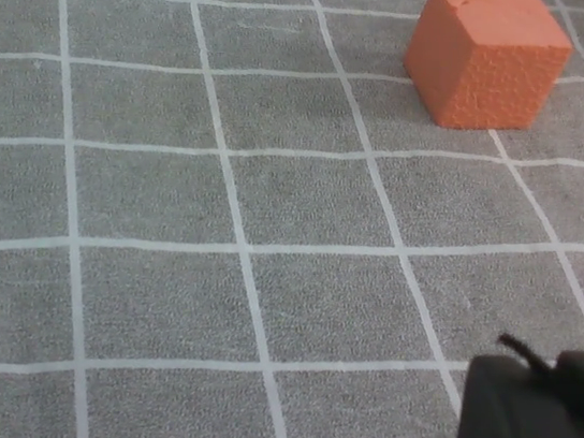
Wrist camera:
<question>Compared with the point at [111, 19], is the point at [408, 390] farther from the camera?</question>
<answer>No.</answer>
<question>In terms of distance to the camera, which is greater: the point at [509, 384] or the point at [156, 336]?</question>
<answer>point at [156, 336]</answer>
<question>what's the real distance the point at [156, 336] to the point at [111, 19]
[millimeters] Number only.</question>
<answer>136</answer>
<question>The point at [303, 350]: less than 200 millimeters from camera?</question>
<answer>No.</answer>
